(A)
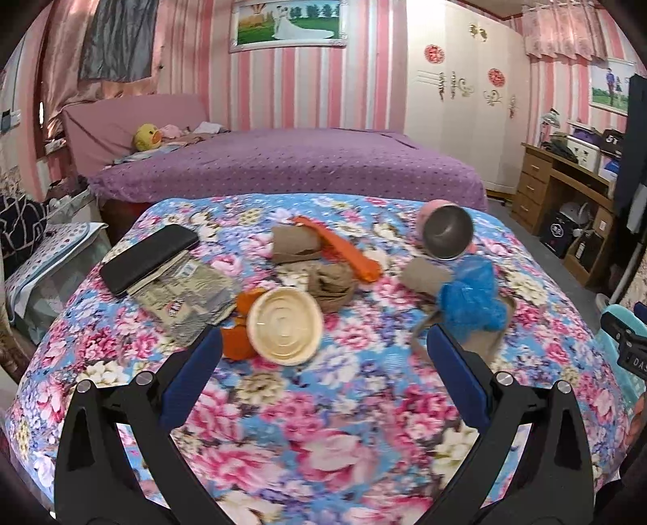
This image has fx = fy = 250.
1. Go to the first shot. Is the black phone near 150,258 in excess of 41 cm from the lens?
no
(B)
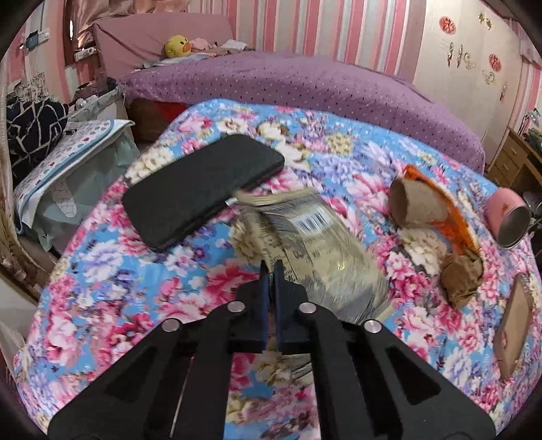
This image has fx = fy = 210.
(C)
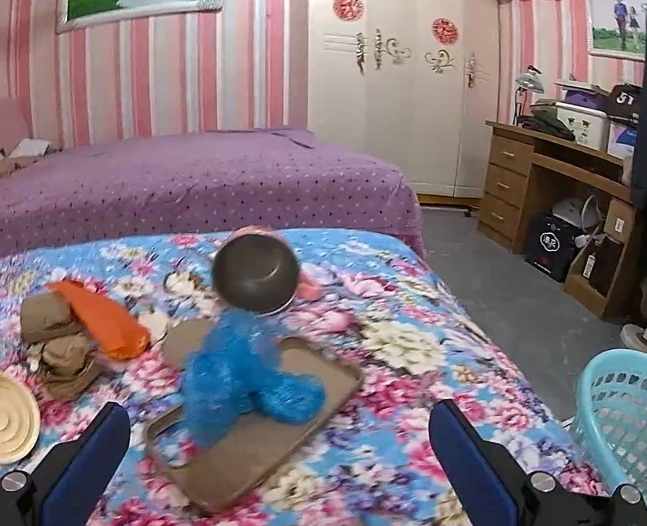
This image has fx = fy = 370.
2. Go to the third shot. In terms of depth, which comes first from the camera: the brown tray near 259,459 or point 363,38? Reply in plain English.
The brown tray near 259,459 is nearer the lens.
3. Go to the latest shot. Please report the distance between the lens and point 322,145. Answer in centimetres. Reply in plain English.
Somewhere near 151.9 cm.
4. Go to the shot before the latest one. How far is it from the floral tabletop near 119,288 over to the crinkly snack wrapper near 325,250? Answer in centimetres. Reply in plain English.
Roughly 14.5 cm in a straight line.
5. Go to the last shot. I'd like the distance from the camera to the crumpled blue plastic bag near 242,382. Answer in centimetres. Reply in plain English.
18.7 cm, roughly.
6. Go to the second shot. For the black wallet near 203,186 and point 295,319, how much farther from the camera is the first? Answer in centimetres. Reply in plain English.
It's 9.4 cm farther away.
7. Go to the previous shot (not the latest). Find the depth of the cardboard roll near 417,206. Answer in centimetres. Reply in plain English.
The depth is 15.4 cm.
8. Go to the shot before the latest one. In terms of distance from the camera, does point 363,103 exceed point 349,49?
no
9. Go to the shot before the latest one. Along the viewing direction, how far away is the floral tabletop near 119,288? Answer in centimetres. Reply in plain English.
Depth: 11.5 cm.
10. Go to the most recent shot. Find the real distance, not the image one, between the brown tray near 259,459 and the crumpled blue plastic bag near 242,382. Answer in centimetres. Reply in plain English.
4.9 cm
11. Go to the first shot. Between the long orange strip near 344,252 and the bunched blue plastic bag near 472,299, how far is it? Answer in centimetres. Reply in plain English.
About 14.1 cm, straight-line.
